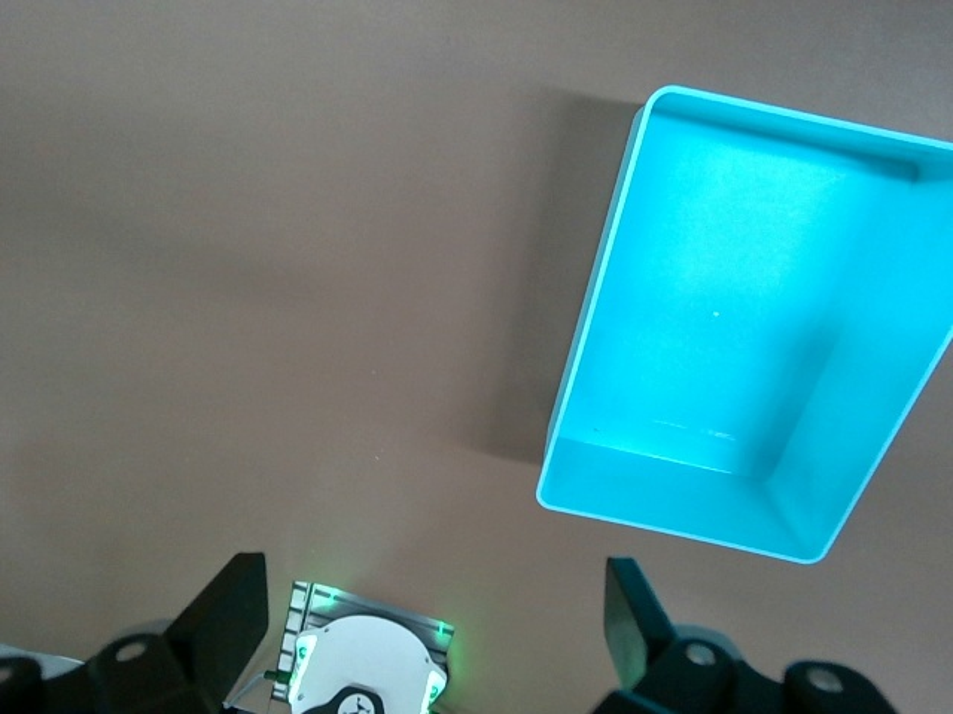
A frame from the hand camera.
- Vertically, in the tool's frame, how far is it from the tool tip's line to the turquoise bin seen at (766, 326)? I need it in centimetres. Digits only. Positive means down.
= -4.9
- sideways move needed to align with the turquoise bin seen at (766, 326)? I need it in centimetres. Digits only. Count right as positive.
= +26.1
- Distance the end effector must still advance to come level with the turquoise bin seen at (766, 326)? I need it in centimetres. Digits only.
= 33.7
